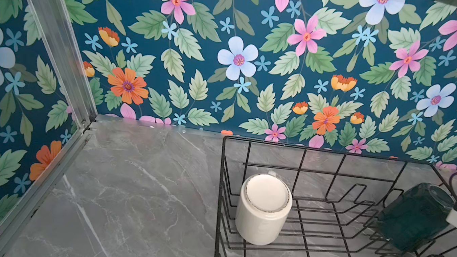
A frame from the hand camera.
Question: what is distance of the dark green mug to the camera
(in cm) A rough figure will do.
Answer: Along the camera's viewing axis, the dark green mug is 39 centimetres out.

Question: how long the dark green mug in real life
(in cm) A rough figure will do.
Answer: Measured along its longest side, the dark green mug is about 13 centimetres.

